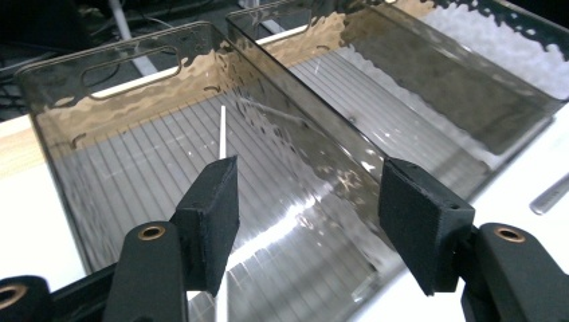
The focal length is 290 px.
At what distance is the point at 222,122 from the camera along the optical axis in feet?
0.95

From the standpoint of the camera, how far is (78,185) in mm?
198

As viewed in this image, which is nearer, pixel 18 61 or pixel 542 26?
pixel 542 26

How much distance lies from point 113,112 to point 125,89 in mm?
25

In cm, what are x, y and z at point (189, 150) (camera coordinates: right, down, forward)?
(-8.7, -0.9, 26.8)

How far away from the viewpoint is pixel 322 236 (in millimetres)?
231

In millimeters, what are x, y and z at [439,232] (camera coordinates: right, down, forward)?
(38, 17, 71)

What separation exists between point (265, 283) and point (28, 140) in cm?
25.6

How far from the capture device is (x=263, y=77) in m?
0.23

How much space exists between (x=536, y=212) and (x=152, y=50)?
0.38 m

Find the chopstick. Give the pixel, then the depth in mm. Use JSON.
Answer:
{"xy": [222, 130], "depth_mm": 285}

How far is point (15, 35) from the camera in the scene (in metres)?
1.18

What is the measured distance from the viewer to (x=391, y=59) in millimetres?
342

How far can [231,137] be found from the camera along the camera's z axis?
282mm

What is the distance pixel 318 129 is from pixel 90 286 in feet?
0.55

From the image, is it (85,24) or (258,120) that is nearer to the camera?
(258,120)

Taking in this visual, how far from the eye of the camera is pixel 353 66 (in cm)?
37.6
